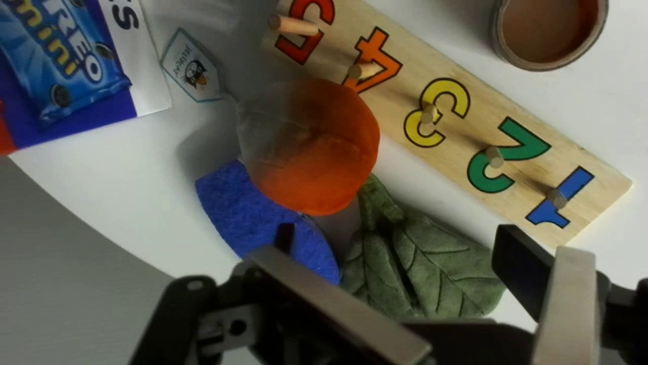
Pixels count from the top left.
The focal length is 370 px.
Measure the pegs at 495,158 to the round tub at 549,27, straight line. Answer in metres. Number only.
0.069

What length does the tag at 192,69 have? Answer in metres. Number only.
0.051

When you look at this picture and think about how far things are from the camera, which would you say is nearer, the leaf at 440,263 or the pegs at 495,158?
pegs

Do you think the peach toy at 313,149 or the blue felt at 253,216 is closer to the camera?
peach toy

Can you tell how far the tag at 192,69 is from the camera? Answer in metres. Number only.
0.255

